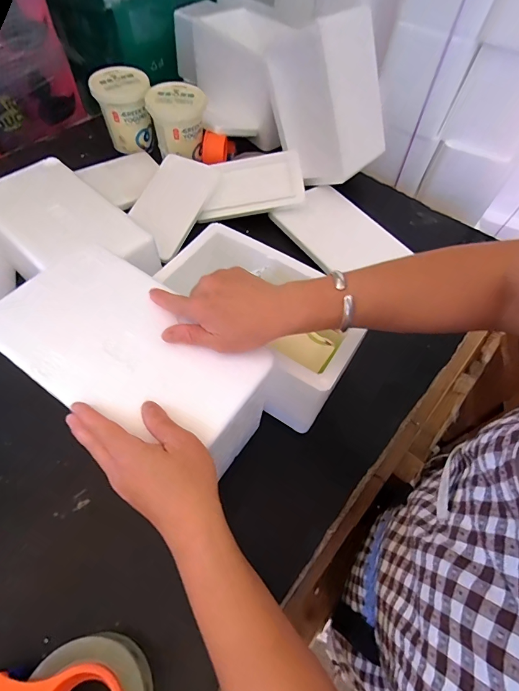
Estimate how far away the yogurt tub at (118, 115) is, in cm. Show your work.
Edges: (120, 65), (120, 153)
True size ~ 18.7 cm
Apparent size = 153 - 65 = 88 px
Focal length ~ 370 px
Distance = focal length * true size / apparent size = 370 * 18.7 / 88 = 78.6 cm
